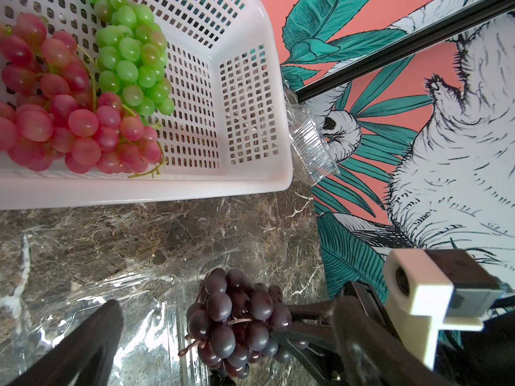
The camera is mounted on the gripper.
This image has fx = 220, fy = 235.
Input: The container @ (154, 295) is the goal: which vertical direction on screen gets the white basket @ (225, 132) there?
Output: down
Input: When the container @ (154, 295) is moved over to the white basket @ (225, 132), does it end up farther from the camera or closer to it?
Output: farther
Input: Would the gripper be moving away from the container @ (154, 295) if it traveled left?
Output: No.
